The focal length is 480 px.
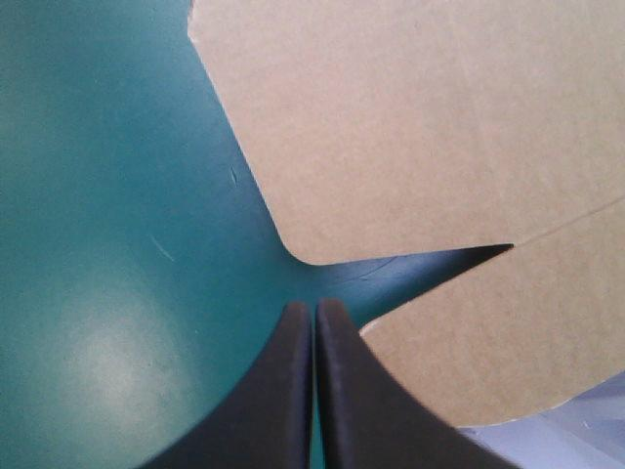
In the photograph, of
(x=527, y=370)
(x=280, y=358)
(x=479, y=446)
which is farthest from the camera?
(x=527, y=370)

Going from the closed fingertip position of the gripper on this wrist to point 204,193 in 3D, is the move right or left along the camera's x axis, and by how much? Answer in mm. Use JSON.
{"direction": "left", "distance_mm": 57}

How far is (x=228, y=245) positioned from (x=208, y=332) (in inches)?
1.82

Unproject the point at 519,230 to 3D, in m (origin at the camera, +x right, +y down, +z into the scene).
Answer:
(0.110, 0.010, 0.254)

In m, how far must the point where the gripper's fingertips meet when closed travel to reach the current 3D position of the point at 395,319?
0.137

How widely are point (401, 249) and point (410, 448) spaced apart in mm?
193

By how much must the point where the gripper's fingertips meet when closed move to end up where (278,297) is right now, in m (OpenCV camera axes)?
(-0.017, 0.014, 0.135)

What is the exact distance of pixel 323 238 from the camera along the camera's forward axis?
25.0 centimetres

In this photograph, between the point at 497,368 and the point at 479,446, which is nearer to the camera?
the point at 479,446

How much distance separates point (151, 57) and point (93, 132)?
0.168 ft

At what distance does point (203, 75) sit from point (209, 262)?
10.1 cm

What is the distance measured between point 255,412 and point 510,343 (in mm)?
211

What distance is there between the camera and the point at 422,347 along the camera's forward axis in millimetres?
247

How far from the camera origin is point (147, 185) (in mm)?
258

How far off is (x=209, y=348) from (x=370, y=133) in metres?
0.141

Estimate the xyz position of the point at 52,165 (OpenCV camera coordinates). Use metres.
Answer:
(-0.136, -0.024, 0.258)

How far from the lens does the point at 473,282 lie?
250 mm

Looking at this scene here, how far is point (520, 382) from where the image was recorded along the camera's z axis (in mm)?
246

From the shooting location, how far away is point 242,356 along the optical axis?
0.827ft

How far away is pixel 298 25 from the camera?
0.849 ft

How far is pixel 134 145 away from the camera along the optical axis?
0.852 ft

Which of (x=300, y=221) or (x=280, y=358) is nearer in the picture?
(x=280, y=358)

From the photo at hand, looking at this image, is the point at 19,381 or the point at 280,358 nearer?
the point at 280,358

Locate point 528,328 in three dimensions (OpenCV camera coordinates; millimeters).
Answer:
(112, 60, 249)

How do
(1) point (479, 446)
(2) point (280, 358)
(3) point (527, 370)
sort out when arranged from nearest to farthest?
(1) point (479, 446) → (2) point (280, 358) → (3) point (527, 370)

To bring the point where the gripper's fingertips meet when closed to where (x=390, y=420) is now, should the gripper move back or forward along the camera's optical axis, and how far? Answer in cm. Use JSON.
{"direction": "back", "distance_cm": 5.1}

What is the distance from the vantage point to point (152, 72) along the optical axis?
10.33 inches
